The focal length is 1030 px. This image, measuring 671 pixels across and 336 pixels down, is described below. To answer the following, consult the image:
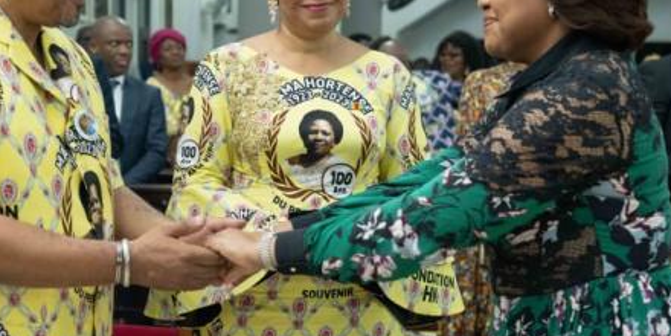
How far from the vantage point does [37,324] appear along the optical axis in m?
1.59

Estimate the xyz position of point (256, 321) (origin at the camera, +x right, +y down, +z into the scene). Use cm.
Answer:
(-16, 31, 208)

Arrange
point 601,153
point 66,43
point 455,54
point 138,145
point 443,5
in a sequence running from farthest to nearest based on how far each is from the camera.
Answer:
point 443,5 > point 455,54 > point 138,145 > point 66,43 > point 601,153

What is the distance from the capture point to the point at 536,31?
62.4 inches

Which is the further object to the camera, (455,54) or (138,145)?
(455,54)

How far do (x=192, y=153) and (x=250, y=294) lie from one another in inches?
12.3

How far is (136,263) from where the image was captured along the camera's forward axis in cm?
169

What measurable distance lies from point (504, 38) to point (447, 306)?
72cm

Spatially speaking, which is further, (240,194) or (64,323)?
(240,194)

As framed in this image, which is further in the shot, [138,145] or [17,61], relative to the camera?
[138,145]

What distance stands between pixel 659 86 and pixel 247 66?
2387mm

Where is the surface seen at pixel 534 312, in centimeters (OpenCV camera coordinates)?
(30, 22, 155)

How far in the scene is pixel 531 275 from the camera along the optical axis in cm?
155

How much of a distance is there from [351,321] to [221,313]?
27 cm

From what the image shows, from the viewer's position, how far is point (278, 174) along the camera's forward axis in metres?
2.08

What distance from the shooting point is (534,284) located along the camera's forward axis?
1.55 meters

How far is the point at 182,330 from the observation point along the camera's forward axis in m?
2.79

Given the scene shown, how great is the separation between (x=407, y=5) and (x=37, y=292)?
12046 millimetres

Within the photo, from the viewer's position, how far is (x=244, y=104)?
2106 mm

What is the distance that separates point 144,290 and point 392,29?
9.32 m

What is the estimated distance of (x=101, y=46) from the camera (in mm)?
5574

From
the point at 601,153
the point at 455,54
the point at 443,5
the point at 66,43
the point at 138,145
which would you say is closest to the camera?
the point at 601,153

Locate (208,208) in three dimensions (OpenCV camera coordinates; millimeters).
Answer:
(-256, 81, 2068)
